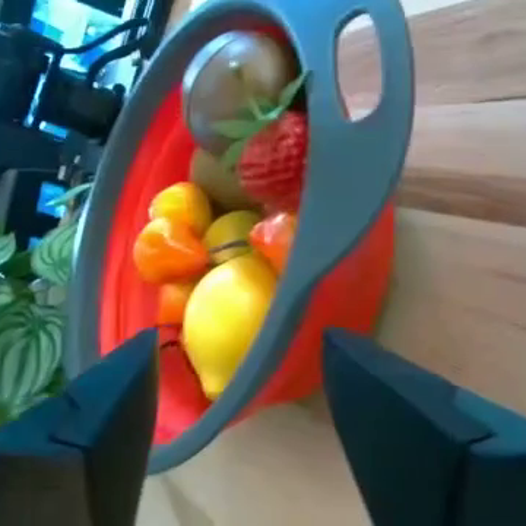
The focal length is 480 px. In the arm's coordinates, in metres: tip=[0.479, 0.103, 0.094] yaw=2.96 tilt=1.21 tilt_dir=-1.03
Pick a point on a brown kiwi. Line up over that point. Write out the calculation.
Brown kiwi: pixel (244, 66)
Going straight down, the gripper lands at: (496, 379)
Offset right in the image: about -0.015 m
Offset up in the image: about 0.106 m
Image right, in the arm's axes = (cos(yaw), sin(yaw)) = (cos(2.96), sin(2.96)) = (-0.984, 0.181)
Image up, in the arm's axes = (-sin(yaw), cos(yaw)) = (-0.181, -0.984)
Move = offset right * image right + offset up * image up = -0.015 * (-0.984, 0.181) + 0.106 * (-0.181, -0.984) = (-0.004, -0.107) m
Goal = tip + move = (0.479, 0.103) + (-0.004, -0.107) = (0.475, -0.004) m
Length of the move = sqrt((-0.004)^2 + (-0.107)^2) = 0.107 m
Already lined up (within 0.02 m)? 0.107 >= 0.02, so no
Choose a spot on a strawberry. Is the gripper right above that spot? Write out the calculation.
Strawberry: pixel (268, 154)
Going straight down, the gripper lands at: (496, 379)
Offset right in the image: about -0.005 m
Offset up in the image: about 0.061 m
Image right, in the arm's axes = (cos(yaw), sin(yaw)) = (cos(2.96), sin(2.96)) = (-0.984, 0.181)
Image up, in the arm's axes = (-sin(yaw), cos(yaw)) = (-0.181, -0.984)
Move = offset right * image right + offset up * image up = -0.005 * (-0.984, 0.181) + 0.061 * (-0.181, -0.984) = (-0.006, -0.061) m
Goal = tip + move = (0.479, 0.103) + (-0.006, -0.061) = (0.473, 0.042) m
Length of the move = sqrt((-0.006)^2 + (-0.061)^2) = 0.061 m
Lined up (within 0.02 m)? 0.061 >= 0.02, so no
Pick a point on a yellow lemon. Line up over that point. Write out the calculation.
Yellow lemon: pixel (231, 297)
Going straight down, the gripper lands at: (496, 379)
Offset right in the image: about -0.045 m
Offset up in the image: about 0.029 m
Image right, in the arm's axes = (cos(yaw), sin(yaw)) = (cos(2.96), sin(2.96)) = (-0.984, 0.181)
Image up, in the arm's axes = (-sin(yaw), cos(yaw)) = (-0.181, -0.984)
Move = offset right * image right + offset up * image up = -0.045 * (-0.984, 0.181) + 0.029 * (-0.181, -0.984) = (0.039, -0.037) m
Goal = tip + move = (0.479, 0.103) + (0.039, -0.037) = (0.518, 0.066) m
Length of the move = sqrt(0.039^2 + (-0.037)^2) = 0.054 m
Already lined up (within 0.02 m)? 0.054 >= 0.02, so no
